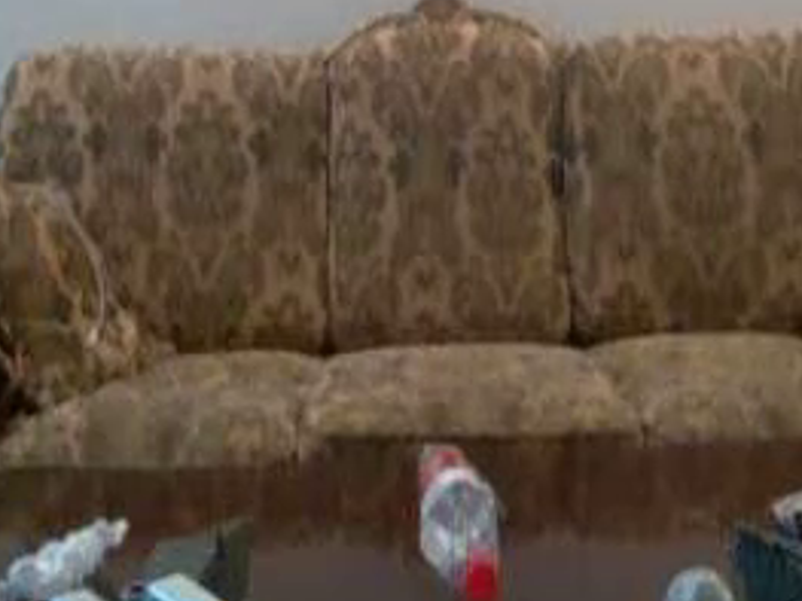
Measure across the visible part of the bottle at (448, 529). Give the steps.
Actual span ≈ 7.2 cm
Endpoints: (422, 529), (498, 529)
Apparent span = 498 − 422 = 76 px
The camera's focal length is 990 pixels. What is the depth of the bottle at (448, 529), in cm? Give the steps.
Depth = focal length × actual span ÷ apparent span = 990 × 7.2 ÷ 76 = 93.8 cm
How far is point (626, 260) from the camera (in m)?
2.190
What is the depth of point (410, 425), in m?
1.591
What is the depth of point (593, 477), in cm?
114.8
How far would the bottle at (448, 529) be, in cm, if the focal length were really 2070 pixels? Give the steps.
Depth = focal length × actual span ÷ apparent span = 2070 × 7.2 ÷ 76 = 196.1 cm
